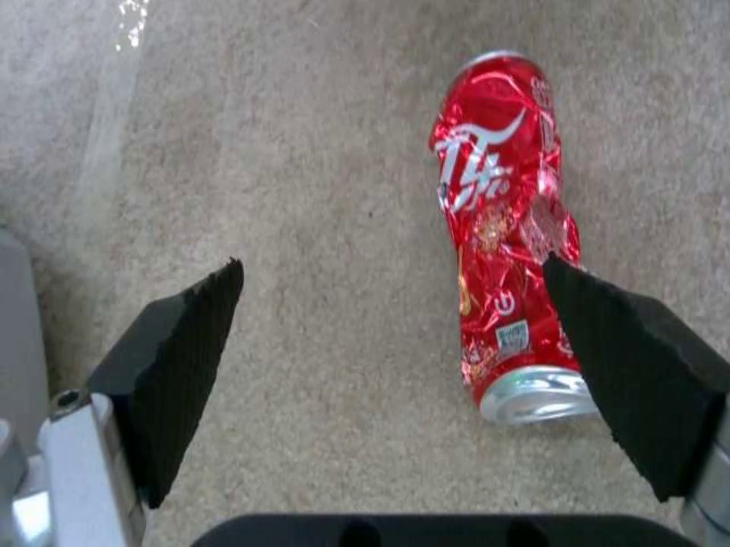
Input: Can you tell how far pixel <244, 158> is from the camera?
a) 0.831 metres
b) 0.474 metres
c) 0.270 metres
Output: c
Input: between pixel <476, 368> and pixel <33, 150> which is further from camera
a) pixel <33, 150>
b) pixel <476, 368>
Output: a
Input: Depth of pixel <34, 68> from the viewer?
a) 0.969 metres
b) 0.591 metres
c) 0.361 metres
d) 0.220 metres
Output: c
